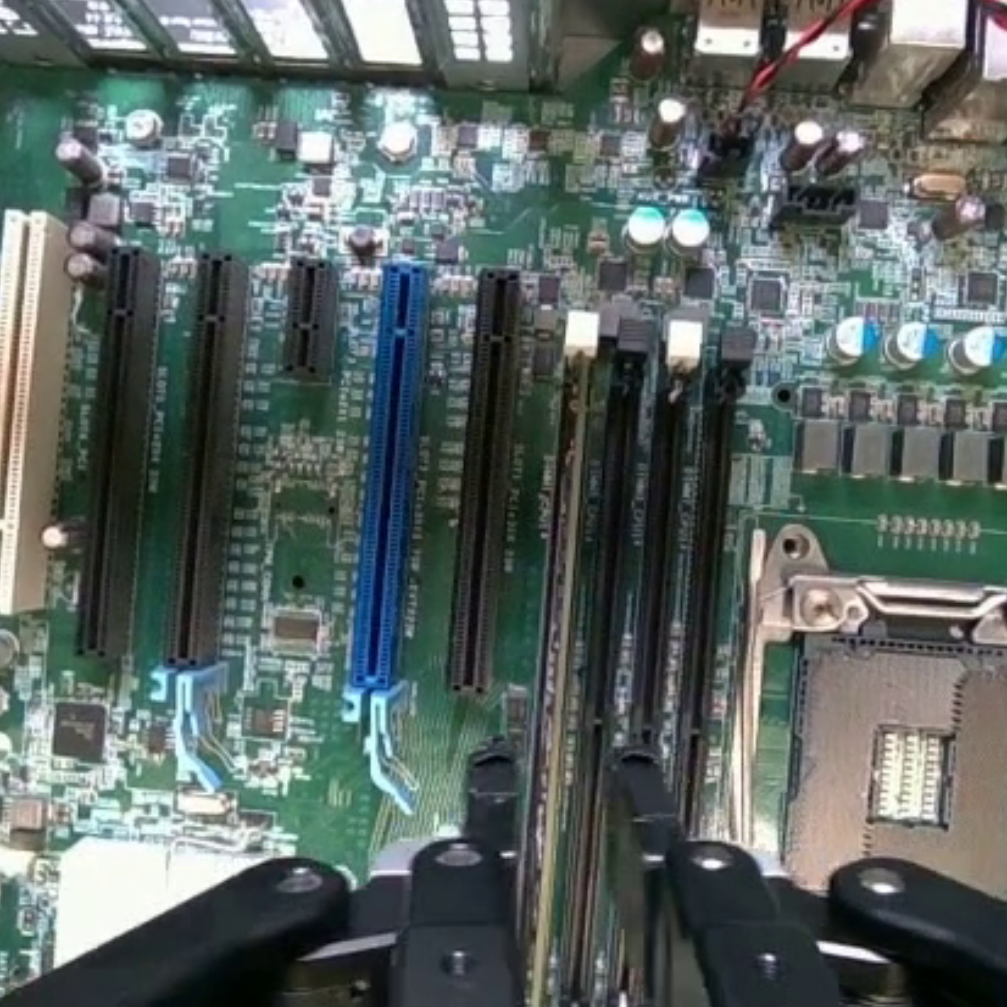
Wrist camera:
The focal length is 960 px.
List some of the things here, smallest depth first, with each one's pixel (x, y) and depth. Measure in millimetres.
- silver cylindrical capacitor: [808, 137], 196 mm
- silver cylindrical capacitor: [844, 149], 197 mm
- silver cylindrical capacitor: [669, 118], 197 mm
- silver cylindrical capacitor: [976, 349], 198 mm
- silver cylindrical capacitor: [910, 345], 198 mm
- black expansion slot: [498, 306], 204 mm
- silver cylindrical capacitor: [74, 157], 206 mm
- black expansion slot: [310, 284], 207 mm
- black expansion slot: [213, 384], 208 mm
- black expansion slot: [123, 408], 209 mm

